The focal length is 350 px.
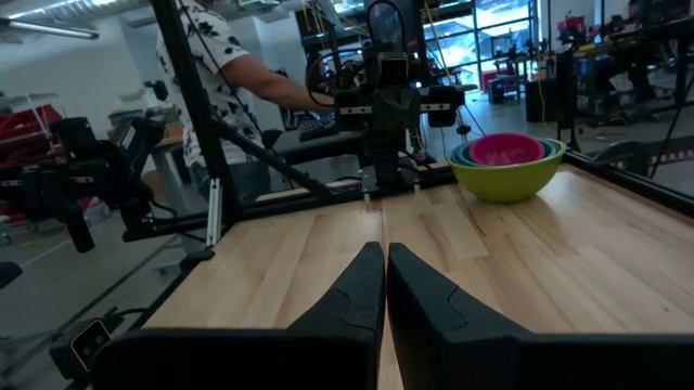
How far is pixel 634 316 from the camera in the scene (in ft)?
1.030

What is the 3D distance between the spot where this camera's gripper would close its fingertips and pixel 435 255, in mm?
395

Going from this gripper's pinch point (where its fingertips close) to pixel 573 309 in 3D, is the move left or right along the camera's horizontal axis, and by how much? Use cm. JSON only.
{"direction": "right", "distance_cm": 20.6}

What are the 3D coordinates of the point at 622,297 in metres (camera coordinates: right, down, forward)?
(0.266, 0.098, 0.338)

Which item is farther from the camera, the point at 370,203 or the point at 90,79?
the point at 90,79

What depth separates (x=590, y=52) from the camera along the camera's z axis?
359.7 cm

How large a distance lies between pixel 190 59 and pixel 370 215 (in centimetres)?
48.3

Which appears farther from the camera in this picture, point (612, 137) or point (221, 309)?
point (612, 137)

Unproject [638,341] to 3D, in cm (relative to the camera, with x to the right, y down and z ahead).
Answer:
(2.8, 1.4, 3.4)

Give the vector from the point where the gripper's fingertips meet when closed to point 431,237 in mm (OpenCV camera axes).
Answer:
(114, 43, 425)

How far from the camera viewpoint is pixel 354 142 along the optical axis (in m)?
1.210

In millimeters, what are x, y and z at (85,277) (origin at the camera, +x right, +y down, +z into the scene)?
(-2052, 630, 2711)

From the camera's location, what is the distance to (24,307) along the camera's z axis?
244.4cm

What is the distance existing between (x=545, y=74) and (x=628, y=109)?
929mm

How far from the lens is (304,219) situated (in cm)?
72.1

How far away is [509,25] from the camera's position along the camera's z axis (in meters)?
4.377

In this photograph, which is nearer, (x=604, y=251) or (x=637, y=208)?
(x=604, y=251)

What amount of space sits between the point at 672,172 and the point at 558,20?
2.524 m

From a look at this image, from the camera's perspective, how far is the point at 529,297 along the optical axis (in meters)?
0.366

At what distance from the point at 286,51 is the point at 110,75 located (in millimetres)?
2093

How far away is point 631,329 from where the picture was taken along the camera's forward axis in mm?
301

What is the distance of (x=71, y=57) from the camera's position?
363.6cm

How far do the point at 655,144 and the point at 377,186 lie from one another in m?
3.465

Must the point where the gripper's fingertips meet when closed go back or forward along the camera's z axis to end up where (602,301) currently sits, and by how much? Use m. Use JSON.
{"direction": "forward", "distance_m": 0.230}

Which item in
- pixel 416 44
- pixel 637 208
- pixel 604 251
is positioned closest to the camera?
pixel 604 251

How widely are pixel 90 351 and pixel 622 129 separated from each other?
4505 millimetres

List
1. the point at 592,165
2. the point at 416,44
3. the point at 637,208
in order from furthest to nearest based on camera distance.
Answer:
the point at 416,44
the point at 592,165
the point at 637,208
